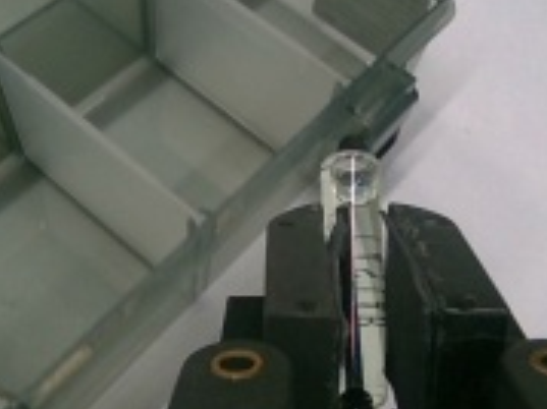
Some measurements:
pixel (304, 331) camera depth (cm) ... 7.7
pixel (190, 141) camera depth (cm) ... 19.0
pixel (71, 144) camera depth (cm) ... 14.8
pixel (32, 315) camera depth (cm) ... 16.0
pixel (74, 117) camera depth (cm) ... 13.9
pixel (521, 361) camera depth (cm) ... 7.2
